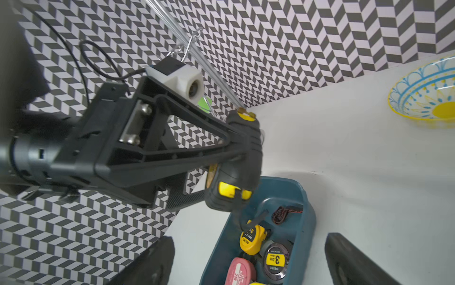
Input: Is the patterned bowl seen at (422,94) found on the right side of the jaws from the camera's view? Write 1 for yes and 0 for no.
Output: 1
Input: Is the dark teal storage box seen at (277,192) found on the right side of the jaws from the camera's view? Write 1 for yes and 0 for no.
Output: 1
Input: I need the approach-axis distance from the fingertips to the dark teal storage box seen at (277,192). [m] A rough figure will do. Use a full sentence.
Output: Measured along the approach axis, the fingertips are short of the dark teal storage box seen at (277,192) by 0.20 meters.
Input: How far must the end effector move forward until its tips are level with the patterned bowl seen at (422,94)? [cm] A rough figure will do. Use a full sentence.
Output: In the gripper's forward direction, the gap from the tips to the patterned bowl seen at (422,94) measures 20 centimeters.
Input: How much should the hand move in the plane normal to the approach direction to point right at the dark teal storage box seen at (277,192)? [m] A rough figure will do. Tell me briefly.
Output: Shift 0.08 meters right and 0.14 meters down.
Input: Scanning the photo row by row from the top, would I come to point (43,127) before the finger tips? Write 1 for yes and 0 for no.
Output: 1.
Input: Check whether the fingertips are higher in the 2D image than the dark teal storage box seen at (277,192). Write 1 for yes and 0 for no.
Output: 0.
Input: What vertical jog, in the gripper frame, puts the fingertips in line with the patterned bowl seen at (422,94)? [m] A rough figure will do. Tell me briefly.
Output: It's 0.05 meters up.
